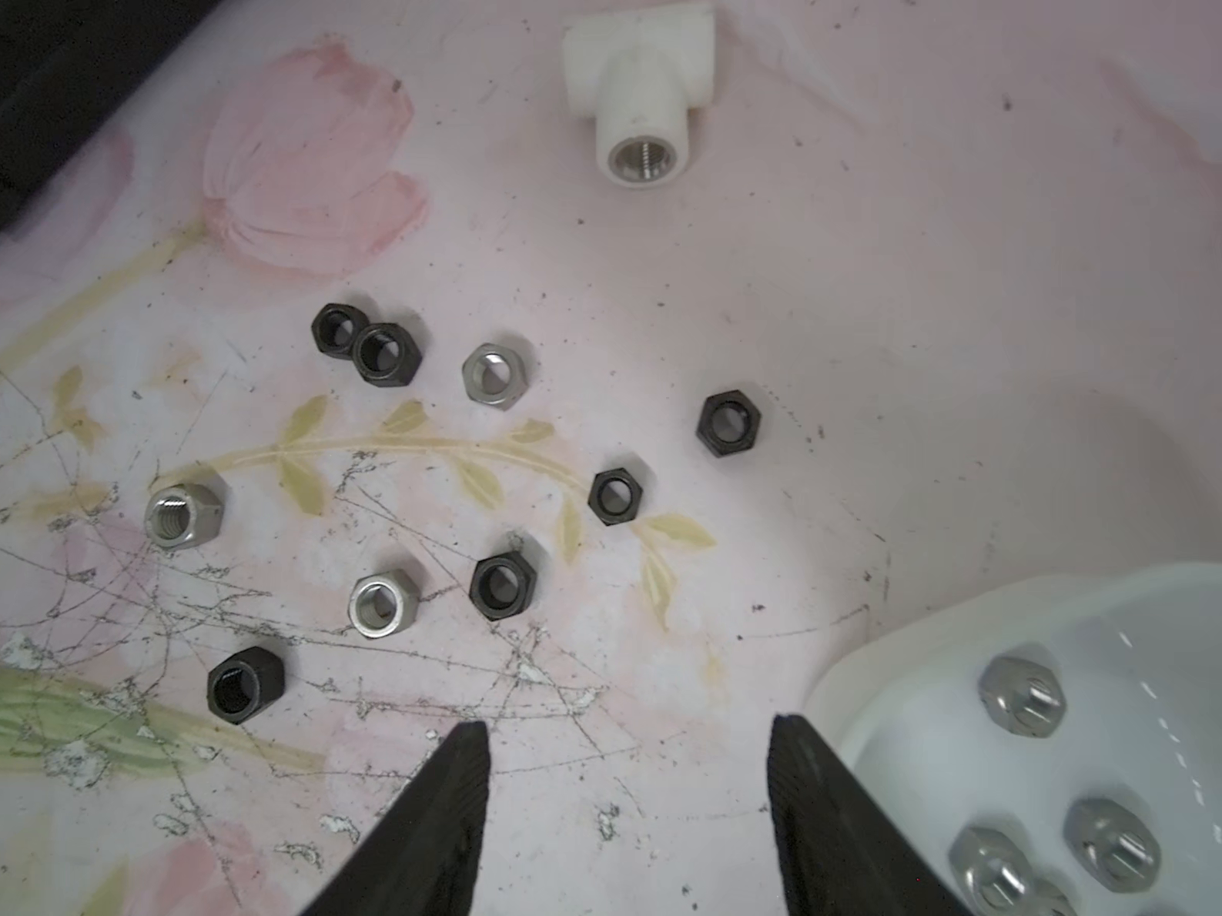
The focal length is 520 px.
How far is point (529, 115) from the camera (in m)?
0.248
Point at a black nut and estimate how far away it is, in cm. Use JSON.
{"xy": [244, 681], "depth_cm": 22.1}
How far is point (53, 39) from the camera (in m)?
0.214
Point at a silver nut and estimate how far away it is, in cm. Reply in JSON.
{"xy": [182, 514], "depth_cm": 22.8}
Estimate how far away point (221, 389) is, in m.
0.238
